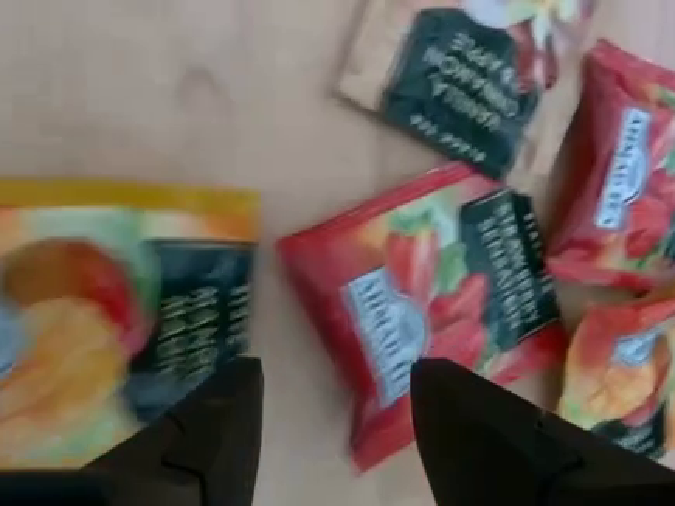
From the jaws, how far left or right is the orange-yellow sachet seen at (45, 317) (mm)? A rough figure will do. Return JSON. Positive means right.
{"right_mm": -58}
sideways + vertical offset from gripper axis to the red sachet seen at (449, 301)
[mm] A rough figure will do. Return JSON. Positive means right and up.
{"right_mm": 31, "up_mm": 5}
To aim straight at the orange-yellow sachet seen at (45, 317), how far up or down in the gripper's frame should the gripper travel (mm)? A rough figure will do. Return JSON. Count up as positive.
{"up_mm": 15}
